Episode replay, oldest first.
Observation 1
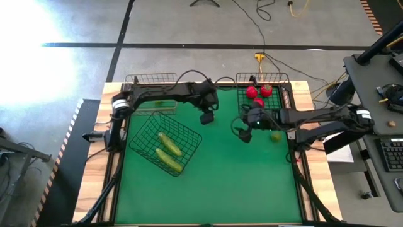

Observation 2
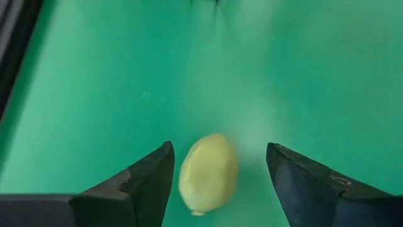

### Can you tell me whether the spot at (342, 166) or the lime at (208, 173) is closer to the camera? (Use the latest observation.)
the lime at (208, 173)

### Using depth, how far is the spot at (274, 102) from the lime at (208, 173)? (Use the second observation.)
approximately 9.9 centimetres

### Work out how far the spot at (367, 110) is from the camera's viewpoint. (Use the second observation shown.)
approximately 19.7 centimetres

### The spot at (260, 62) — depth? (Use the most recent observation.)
approximately 20.1 centimetres

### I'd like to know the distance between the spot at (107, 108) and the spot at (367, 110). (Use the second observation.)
approximately 24.8 centimetres

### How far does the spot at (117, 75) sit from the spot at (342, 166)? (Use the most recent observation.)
approximately 22.7 centimetres

